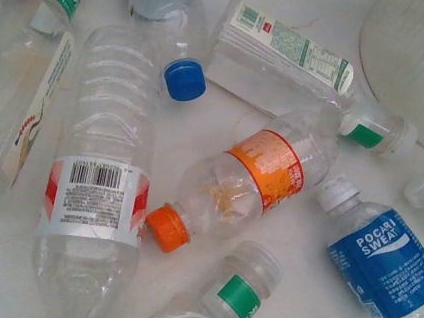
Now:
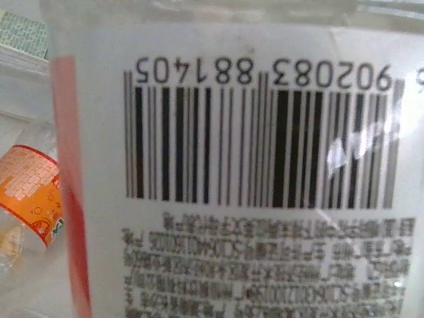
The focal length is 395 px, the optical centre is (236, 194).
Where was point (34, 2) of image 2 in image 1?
[277, 11]
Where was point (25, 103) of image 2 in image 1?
[265, 96]
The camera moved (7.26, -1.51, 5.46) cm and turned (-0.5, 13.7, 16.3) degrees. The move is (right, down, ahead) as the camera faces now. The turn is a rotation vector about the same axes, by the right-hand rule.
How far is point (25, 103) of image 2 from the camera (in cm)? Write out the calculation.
Match in image 1: (265, 96)
Lens distortion: small
Without the rotation = (265, 96) rotated by (0.5, -13.7, -16.3) degrees = (141, 100)
Disparity in x = 141 - 25 = 116 px
Pixels from centre = 141 - 236 = -95 px
Depth = (focal length * move right - pixels from centre * move ahead) / disparity = (395 * 7.26 - (-95) * 5.46) / 116 = (2867.7 - (-518.7)) / 116 = 3386.4 / 116 = 29.2 cm
